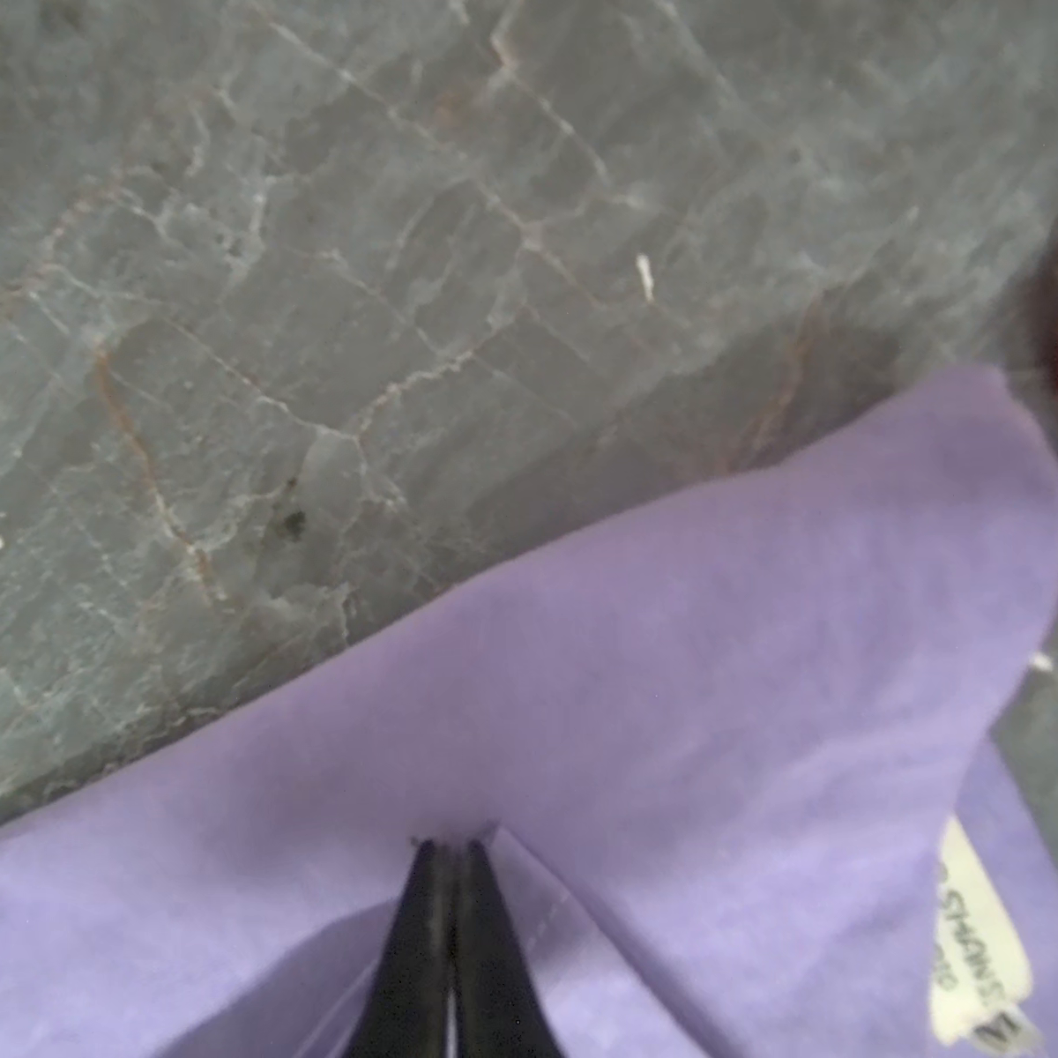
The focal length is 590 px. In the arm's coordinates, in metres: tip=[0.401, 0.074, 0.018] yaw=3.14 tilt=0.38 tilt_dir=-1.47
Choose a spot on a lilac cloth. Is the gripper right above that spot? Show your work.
Lilac cloth: pixel (152, 916)
Spot straight below the gripper: (449, 836)
Error right in the image ~ -0.050 m
Error up in the image ~ -0.010 m
Image right, in the arm's axes = (cos(yaw), sin(yaw)) = (cos(3.14), sin(3.14)) = (-1.000, 0.002)
Image up, in the arm's axes = (-sin(yaw), cos(yaw)) = (-0.002, -1.000)
Move = error right * image right + error up * image up = -0.050 * (-1.000, 0.002) + (-0.010) * (-0.002, -1.000) = (0.050, 0.010) m
Target = tip + move = (0.401, 0.074) + (0.050, 0.010) = (0.451, 0.084) m
Length of the move = sqrt(0.050**2 + 0.010**2) = 0.051 m
Lined up (within 0.02 m)? 0.051 >= 0.02, so no
